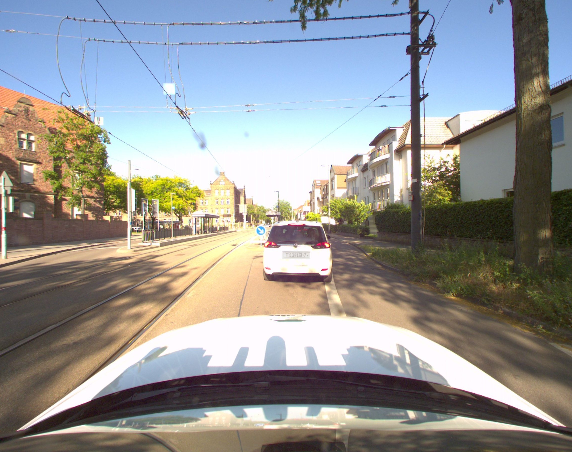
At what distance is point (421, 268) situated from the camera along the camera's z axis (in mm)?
6614

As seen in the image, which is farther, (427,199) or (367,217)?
(367,217)

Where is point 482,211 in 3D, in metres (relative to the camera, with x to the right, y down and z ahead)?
(7.67, -0.56, 9.56)

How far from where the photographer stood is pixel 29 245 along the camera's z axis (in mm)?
18320

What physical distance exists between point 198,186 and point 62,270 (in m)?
50.5

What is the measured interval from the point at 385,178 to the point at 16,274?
27.6 m

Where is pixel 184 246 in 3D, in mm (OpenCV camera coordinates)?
(-7397, 1500, 17595)

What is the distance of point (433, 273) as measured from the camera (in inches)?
246

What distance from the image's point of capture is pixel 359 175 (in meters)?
34.9

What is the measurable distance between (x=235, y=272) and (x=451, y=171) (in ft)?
64.5

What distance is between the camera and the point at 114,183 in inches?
2148

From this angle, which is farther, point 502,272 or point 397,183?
point 397,183

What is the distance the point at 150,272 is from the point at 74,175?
101ft

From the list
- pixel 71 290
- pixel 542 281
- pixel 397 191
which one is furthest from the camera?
pixel 397 191

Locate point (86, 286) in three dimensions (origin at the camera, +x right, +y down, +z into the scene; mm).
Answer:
(-5163, 1550, 6222)

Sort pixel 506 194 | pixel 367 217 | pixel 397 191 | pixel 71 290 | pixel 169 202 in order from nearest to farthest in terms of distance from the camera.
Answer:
pixel 71 290
pixel 506 194
pixel 397 191
pixel 367 217
pixel 169 202

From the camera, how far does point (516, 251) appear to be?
479 cm

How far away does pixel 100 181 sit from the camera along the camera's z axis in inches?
1347

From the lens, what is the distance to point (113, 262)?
10.7m

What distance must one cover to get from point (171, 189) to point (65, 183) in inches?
795

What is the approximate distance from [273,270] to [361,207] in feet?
80.7

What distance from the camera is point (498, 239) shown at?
5793 millimetres

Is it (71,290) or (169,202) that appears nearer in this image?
(71,290)
